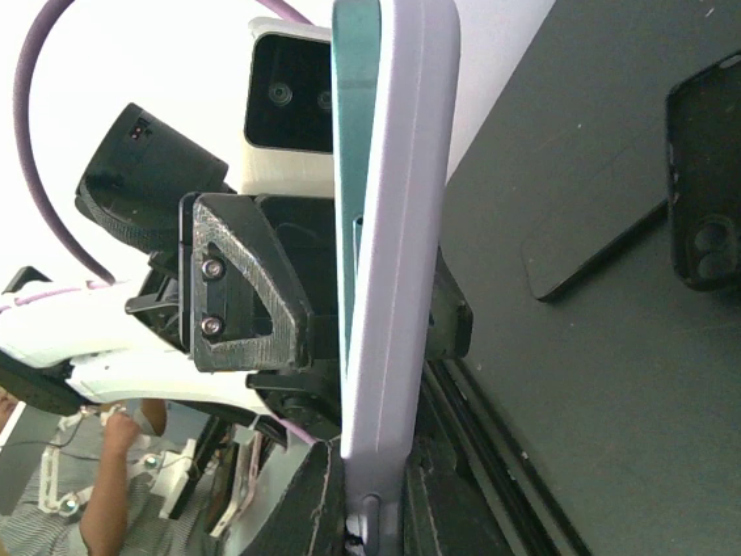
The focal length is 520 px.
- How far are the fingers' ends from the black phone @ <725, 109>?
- It's 32.3cm.
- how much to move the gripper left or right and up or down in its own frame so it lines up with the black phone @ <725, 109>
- It's 20.8cm to the right and 3.6cm up in the gripper's frame.
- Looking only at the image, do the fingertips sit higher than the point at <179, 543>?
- Yes.
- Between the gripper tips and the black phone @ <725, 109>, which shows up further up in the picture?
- The black phone @ <725, 109> is further up in the picture.
